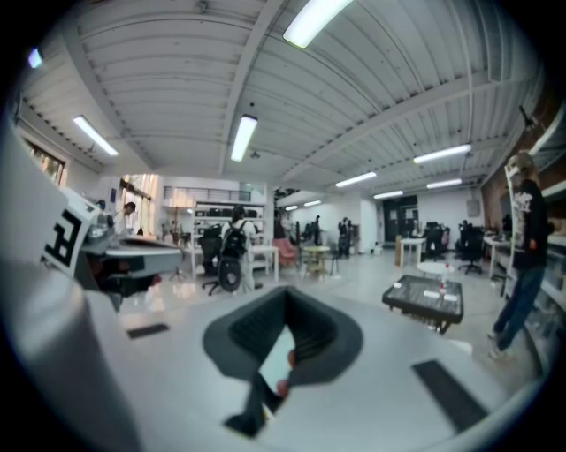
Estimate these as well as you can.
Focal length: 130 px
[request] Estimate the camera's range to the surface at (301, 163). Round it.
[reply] 326 cm.
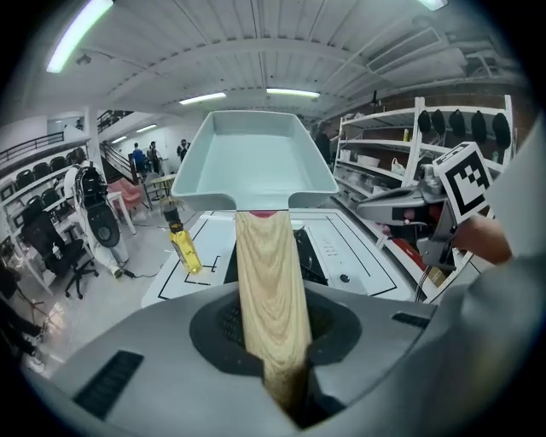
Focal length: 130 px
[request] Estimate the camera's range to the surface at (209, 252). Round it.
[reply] 43 cm.
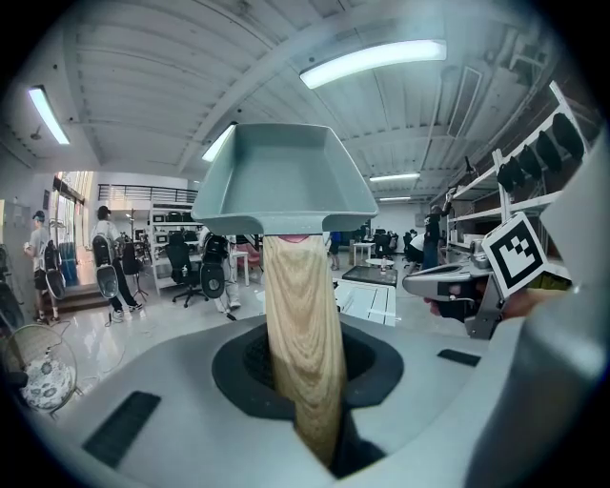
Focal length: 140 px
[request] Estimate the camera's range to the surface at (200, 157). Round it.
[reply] 255 cm.
